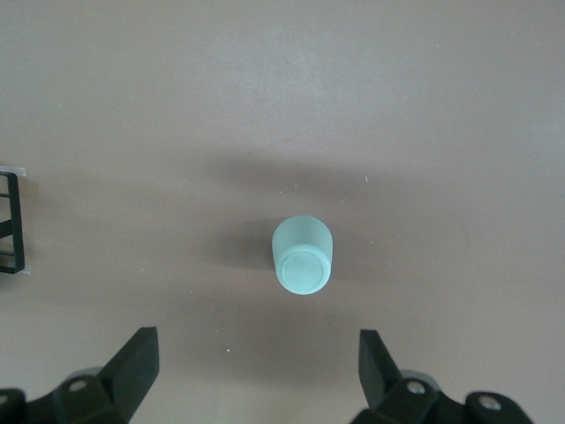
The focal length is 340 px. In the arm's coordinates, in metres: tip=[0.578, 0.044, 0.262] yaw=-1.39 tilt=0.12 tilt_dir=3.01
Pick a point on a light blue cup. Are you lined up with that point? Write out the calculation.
Light blue cup: pixel (303, 242)
Where the gripper would land: (281, 212)
Error right in the image ≈ 0.025 m
Error up in the image ≈ -0.016 m
Image right, in the arm's axes = (cos(yaw), sin(yaw)) = (cos(-1.39), sin(-1.39)) = (0.180, -0.984)
Image up, in the arm's axes = (-sin(yaw), cos(yaw)) = (0.984, 0.180)
Move = error right × image right + error up × image up = 0.025 × (0.180, -0.984) + (-0.016) × (0.984, 0.180) = (-0.011, -0.027) m
New position = tip + move = (0.578, 0.044) + (-0.011, -0.027) = (0.567, 0.017) m
Length of the move = √((-0.011)² + (-0.027)²) = 0.029 m
Lined up (within 0.02 m)? 0.029 ≥ 0.02, so no
